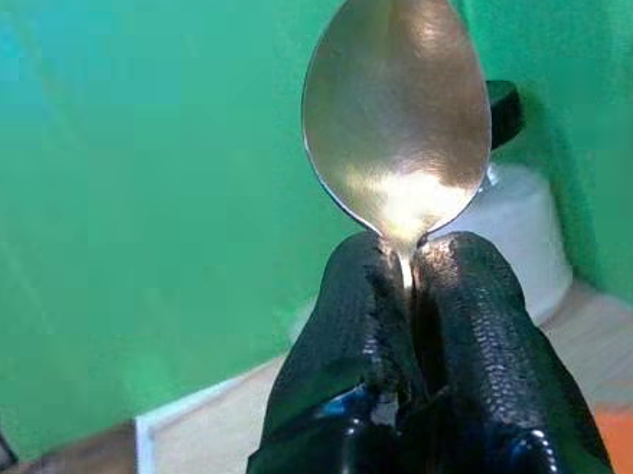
Operator: how wide would u say the spoon is
Robot: 42 millimeters.
Operator: Camera-to-spoon range?
Robot: 118 millimeters.
